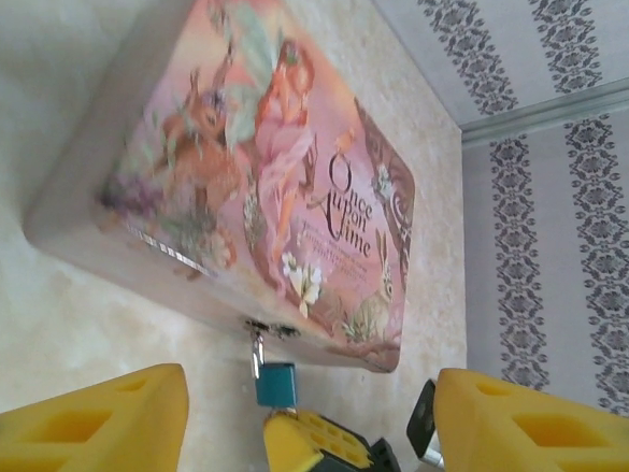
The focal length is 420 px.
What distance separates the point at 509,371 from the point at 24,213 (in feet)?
2.323

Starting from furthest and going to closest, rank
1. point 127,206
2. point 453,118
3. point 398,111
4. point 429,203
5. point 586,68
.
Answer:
point 453,118
point 586,68
point 429,203
point 398,111
point 127,206

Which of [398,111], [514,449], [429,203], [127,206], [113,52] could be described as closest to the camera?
[514,449]

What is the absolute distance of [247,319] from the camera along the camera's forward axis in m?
0.235

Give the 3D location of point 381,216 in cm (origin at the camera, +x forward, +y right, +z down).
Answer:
(32.1, 5.0, -1.5)

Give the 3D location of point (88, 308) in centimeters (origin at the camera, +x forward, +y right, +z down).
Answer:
(22.2, -12.0, 3.8)

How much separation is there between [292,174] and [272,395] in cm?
13.0

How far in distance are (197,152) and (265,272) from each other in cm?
6.7

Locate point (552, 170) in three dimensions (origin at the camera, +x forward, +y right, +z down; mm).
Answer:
(774, 434, -120)

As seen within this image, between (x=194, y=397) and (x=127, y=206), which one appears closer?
(x=127, y=206)

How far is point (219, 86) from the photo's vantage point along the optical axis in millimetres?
203

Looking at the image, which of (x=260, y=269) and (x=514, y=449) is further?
(x=260, y=269)

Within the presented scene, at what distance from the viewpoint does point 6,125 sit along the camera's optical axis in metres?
0.202

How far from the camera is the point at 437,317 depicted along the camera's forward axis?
1.998 ft

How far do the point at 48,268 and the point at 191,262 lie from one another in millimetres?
87

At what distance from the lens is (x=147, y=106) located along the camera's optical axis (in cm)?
16.9

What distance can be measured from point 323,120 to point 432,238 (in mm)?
407

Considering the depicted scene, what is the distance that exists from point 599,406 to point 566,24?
57.1cm

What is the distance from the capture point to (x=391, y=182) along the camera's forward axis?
13.57 inches

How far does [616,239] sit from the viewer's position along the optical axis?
67.8cm

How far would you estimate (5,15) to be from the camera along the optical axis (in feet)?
0.683

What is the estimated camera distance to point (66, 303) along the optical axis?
213 millimetres

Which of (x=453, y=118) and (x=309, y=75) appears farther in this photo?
(x=453, y=118)
